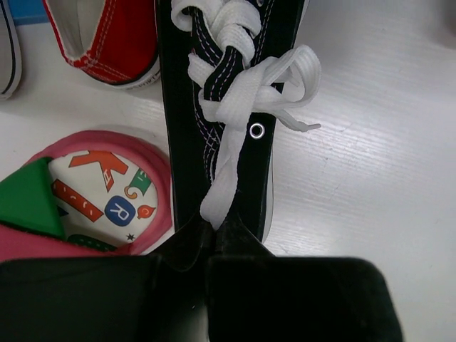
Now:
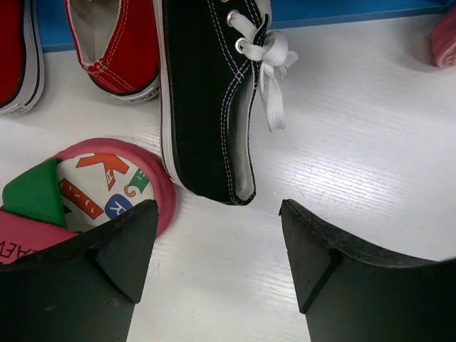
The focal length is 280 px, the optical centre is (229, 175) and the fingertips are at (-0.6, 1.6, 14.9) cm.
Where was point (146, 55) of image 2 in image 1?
[142, 38]
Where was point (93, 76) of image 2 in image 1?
[81, 69]
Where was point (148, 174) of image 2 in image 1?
[150, 174]
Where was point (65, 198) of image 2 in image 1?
[60, 200]
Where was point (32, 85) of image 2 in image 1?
[8, 70]
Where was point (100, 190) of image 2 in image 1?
[97, 191]
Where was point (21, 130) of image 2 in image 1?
[3, 119]
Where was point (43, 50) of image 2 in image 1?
[16, 24]
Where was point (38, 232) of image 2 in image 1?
[33, 245]
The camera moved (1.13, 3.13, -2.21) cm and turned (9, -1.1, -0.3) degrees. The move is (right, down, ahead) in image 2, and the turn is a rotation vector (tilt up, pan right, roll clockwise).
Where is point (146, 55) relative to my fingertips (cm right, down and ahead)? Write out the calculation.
In image 1: (142, 38)
Lens distortion: small
Without the rotation = (142, 38) rotated by (-9, 1.1, 0.3) degrees = (153, 89)
Shift in y = 89 - 55 = 34 px
Pixels from centre = 89 - 175 = -86 px
Depth = (focal length · move down - pixels from centre · move ahead) / shift = (280 · 3.13 - (-86) · (-2.21)) / 34 = (876.4 - 190.06) / 34 = 686.34 / 34 = 20.2 cm
Right of the camera = (x - centre x) · depth / focal length = (146 - 229) · 20.2 / 280 = -6.0 cm
Down from the camera = (y - centre y) · depth / focal length = (55 - 175) · 20.2 / 280 = -8.7 cm
Offset = (right, down, depth) - fingertips = (-6.0, -8.7, 20.2) - (-0.6, 1.6, 14.9) = (-5.4, -10.3, 5.3) cm
Would the fingertips close on that exact spot? no
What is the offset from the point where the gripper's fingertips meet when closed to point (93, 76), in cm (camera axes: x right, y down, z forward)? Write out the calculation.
In image 1: (81, 69)
Lens distortion: small
Without the rotation = (81, 69) rotated by (-9, 1.1, 0.3) degrees = (95, 117)
Shift in y = 117 - 76 = 41 px
Pixels from centre = 117 - 175 = -58 px
Depth = (focal length · move down - pixels from centre · move ahead) / shift = (280 · 3.13 - (-58) · (-2.21)) / 41 = (876.4 - 128.18) / 41 = 748.22 / 41 = 18.2 cm
Right of the camera ≈ -9.0 cm
Down from the camera ≈ -6.5 cm
Offset = (right, down, depth) - fingertips = (-9.0, -6.5, 18.2) - (-0.6, 1.6, 14.9) = (-8.4, -8.1, 3.3) cm
Would the fingertips close on that exact spot? no
